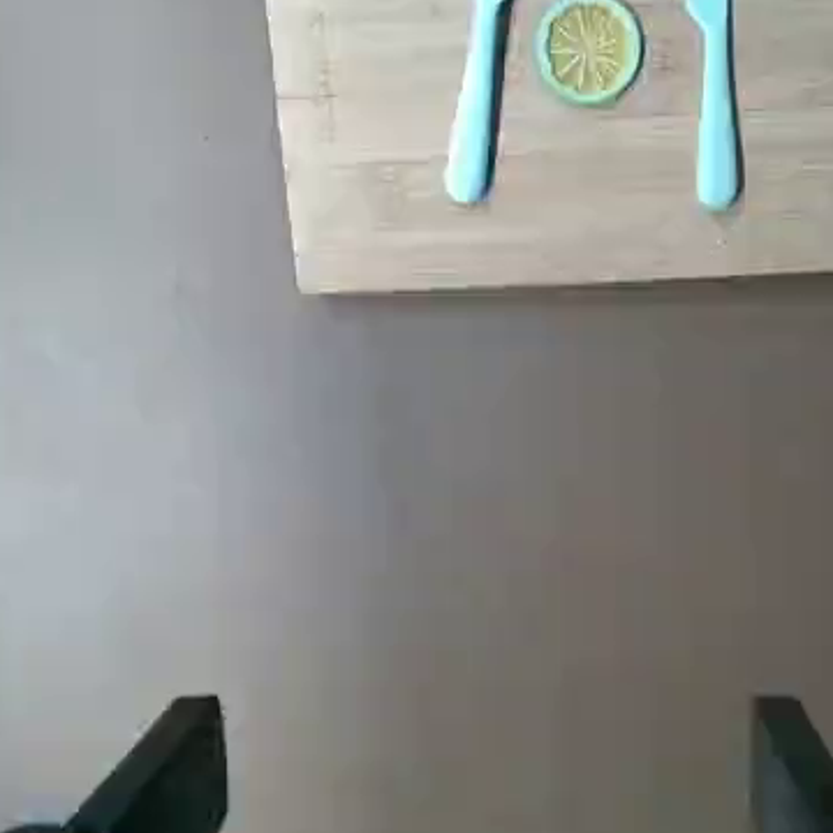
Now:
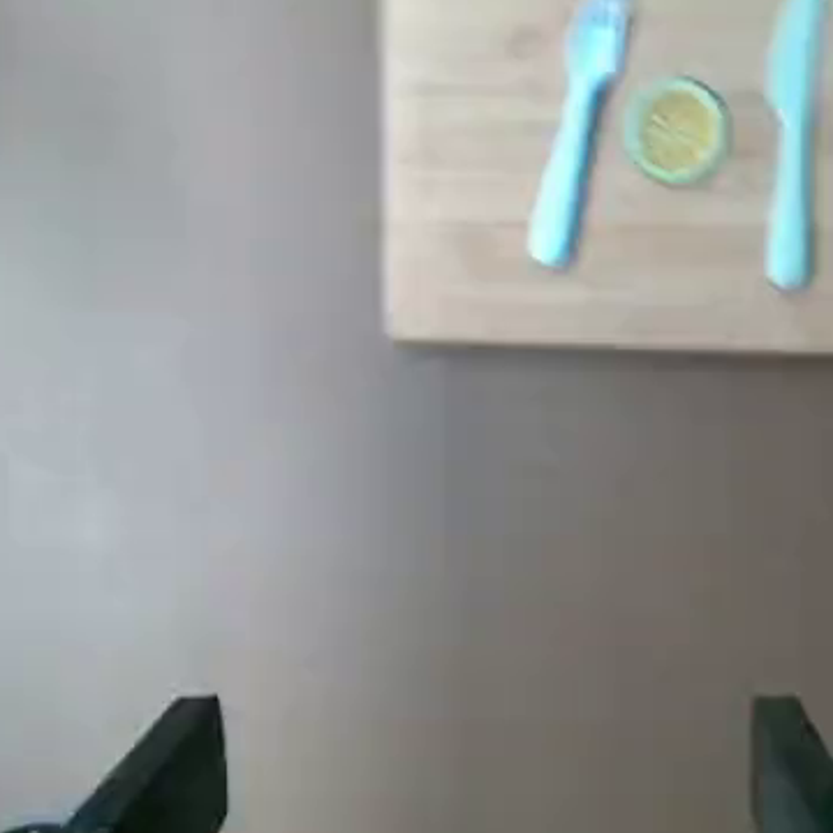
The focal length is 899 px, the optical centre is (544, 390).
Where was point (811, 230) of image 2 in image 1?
[738, 145]
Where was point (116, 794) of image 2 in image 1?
on the gripper
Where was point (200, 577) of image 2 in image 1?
[128, 562]
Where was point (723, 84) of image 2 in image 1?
out of view
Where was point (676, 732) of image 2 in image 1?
[638, 671]
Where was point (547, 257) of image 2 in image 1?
[464, 196]
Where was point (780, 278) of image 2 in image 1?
[711, 201]
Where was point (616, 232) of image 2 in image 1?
[534, 162]
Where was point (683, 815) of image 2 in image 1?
[651, 751]
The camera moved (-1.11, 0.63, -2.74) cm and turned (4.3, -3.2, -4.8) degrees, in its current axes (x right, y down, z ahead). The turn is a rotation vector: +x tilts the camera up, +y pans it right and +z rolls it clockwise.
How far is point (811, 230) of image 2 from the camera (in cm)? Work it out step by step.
In image 1: (738, 145)
Lens distortion: small
With the camera's turn undone = (738, 145) rotated by (-4.3, 3.2, 4.8) degrees = (805, 232)
Parallax in x = 805 − 811 = -6 px, too small to triangulate
Estimated depth ≈ 53.9 cm
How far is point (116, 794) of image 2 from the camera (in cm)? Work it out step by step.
In image 1: it moves with the camera, so can't triangulate
Estimated depth ≈ 10.9 cm
